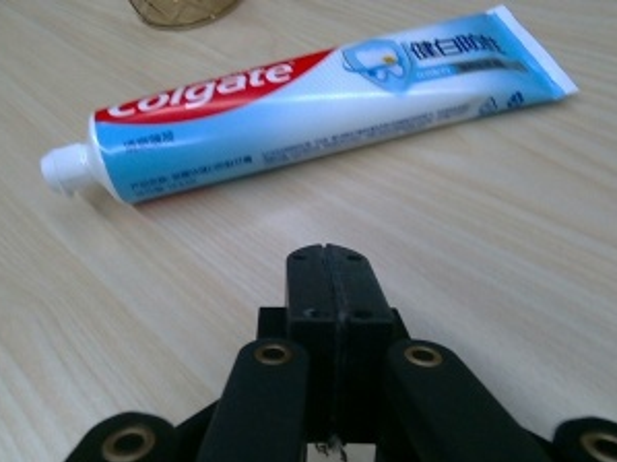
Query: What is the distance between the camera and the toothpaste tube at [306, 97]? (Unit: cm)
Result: Its depth is about 16.8 cm.
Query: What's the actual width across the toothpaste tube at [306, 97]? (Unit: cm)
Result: I'd estimate 3.9 cm.
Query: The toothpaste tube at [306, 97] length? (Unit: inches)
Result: It's about 8.2 in long.
